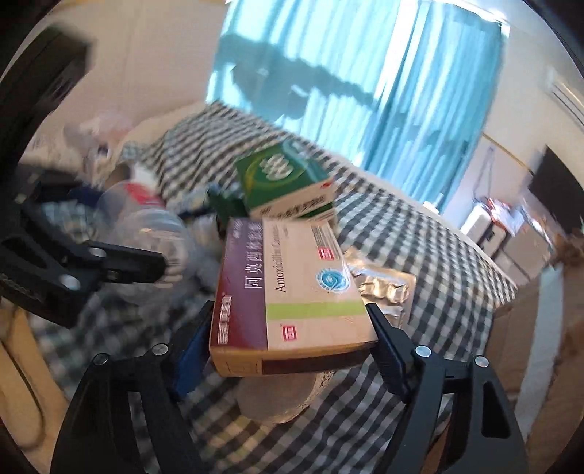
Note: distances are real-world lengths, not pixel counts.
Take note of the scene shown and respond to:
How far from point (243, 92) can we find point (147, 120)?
1.683ft

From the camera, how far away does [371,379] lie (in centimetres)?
15.1

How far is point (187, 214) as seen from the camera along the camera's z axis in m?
0.24

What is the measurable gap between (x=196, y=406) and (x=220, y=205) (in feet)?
0.54

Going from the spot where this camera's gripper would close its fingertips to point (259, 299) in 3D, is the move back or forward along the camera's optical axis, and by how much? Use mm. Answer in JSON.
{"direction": "back", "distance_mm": 34}

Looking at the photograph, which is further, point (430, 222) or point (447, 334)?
point (430, 222)

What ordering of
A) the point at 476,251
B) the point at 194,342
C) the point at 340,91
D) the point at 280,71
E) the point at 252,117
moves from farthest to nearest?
the point at 340,91 → the point at 280,71 → the point at 252,117 → the point at 476,251 → the point at 194,342

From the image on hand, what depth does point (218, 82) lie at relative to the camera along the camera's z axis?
0.70m

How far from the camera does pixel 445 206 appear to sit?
1594 millimetres

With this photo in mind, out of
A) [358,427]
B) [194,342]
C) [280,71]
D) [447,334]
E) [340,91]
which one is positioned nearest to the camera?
[194,342]

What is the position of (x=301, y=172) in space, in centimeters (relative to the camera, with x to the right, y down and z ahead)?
(0.9, -6.1, 18.2)

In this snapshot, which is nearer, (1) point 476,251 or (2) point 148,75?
(1) point 476,251

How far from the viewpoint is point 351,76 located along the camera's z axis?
1.19 meters

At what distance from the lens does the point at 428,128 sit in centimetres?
149.5

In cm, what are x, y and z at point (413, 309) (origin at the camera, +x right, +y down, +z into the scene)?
(11.2, 5.8, 17.7)

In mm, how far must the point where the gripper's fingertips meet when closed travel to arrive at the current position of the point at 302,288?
31

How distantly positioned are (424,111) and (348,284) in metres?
2.13

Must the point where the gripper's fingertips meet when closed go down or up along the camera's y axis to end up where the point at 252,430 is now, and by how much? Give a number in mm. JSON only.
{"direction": "down", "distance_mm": 98}

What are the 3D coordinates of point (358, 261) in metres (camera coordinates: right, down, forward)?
(0.063, 0.015, 0.203)

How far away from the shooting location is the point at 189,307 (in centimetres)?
16.9

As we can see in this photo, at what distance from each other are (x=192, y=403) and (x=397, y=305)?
18.2 centimetres

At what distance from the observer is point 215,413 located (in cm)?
12.2

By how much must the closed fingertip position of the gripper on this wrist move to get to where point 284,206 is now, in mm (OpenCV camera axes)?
(-6, -68, 52)

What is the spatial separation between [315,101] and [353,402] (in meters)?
1.34

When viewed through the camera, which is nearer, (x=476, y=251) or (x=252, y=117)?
(x=476, y=251)

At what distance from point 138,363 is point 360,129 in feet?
6.94

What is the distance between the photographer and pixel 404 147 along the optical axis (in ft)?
5.65
